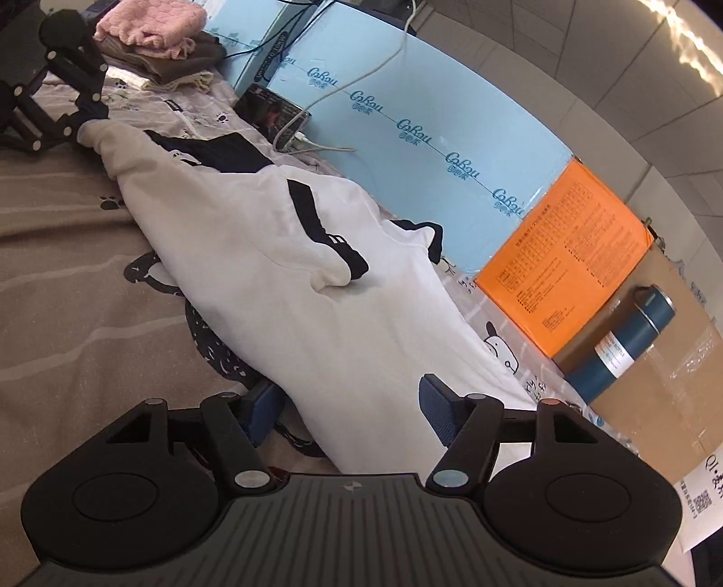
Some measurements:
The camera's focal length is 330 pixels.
Can you tell how far the light blue board seen at column 429, row 104 is from the camera? Give it in centimeters. Tell me briefly.
Answer:
Roughly 43.2 cm from the viewpoint.
Guess how far the dark blue bottle seen at column 628, row 339 is from the lens. Give it in centimeters. Answer in a sentence.
Answer:
It's roughly 37.0 cm from the lens.
depth from camera for point column 373, row 281
Give it in centimeters. Answer in a sentence.
Answer:
The depth is 26.2 cm.
Is point column 555, row 421 nearer to the point the photo was taken from than the orange sheet seen at column 564, row 252?
Answer:
Yes
Along the viewing direction, how far away is point column 84, row 286? Give it in centimeters. Tell me briefly.
Answer:
Depth: 12.5 cm.
